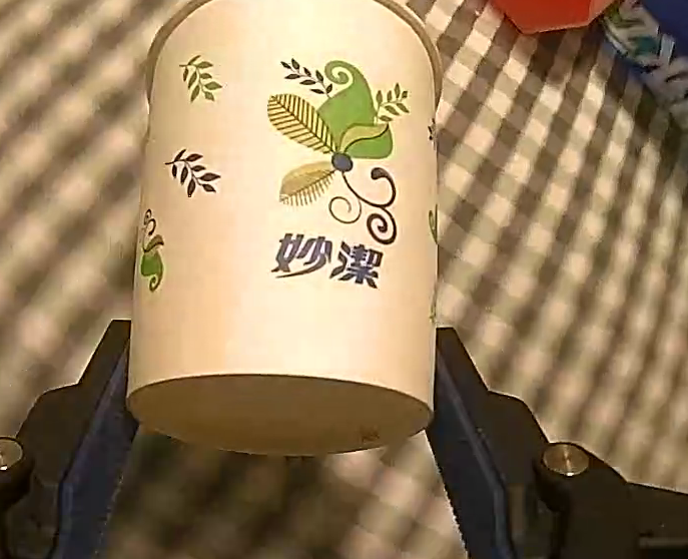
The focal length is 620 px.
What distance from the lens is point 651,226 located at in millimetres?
234

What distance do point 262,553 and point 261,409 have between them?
0.092 meters

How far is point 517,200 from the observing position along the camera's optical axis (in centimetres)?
21.5

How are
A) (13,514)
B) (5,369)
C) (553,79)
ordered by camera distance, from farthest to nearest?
(553,79) → (5,369) → (13,514)

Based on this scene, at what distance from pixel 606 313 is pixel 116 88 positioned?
0.188m

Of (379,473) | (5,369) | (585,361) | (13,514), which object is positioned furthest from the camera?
(585,361)

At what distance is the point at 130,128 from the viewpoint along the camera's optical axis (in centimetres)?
17.7

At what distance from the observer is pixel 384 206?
0.316 feet

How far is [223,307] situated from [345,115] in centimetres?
3.7

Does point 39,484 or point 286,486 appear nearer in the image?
point 39,484

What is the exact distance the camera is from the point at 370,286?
0.091 metres

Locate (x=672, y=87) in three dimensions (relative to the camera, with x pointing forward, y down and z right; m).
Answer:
(0.234, -0.077, 0.146)

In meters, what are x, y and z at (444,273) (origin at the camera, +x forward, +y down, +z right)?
(0.199, -0.001, 0.032)

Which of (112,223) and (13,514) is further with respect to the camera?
(112,223)

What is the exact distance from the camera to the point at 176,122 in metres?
0.100

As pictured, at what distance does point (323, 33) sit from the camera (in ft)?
0.330

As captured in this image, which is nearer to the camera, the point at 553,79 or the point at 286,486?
the point at 286,486

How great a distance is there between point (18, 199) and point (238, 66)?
101mm

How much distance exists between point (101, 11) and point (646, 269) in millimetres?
226

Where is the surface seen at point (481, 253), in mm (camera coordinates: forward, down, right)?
(204, -8, 46)

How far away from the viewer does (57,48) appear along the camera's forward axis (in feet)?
0.575

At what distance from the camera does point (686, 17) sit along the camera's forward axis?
0.682 feet
